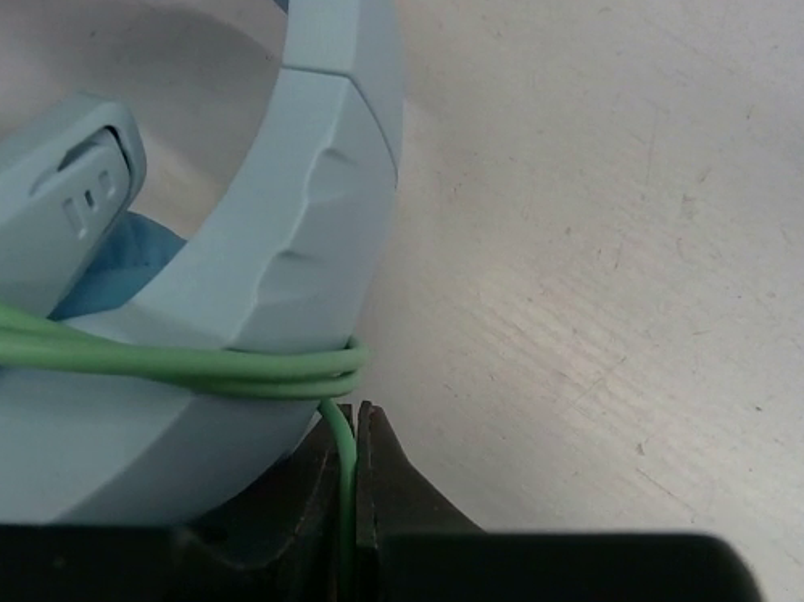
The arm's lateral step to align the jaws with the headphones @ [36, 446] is 4 centimeters left.
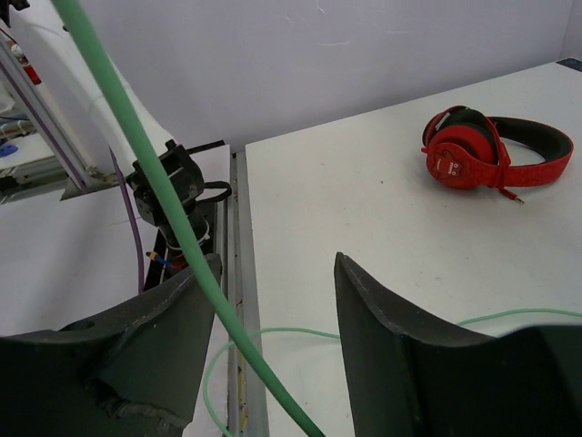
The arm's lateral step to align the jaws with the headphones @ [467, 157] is 22 centimeters right.
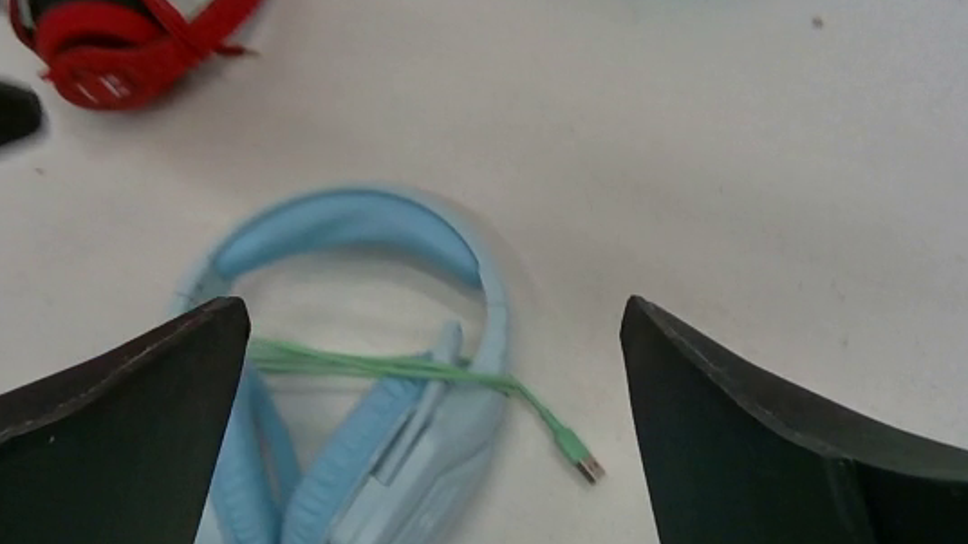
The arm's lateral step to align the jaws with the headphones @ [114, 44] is 22 centimeters left.
